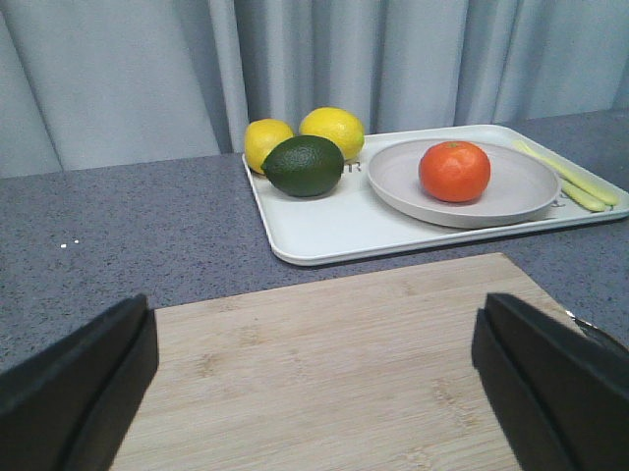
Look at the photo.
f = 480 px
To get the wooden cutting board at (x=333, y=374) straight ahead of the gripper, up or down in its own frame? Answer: down
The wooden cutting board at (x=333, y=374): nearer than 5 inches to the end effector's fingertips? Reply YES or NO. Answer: NO
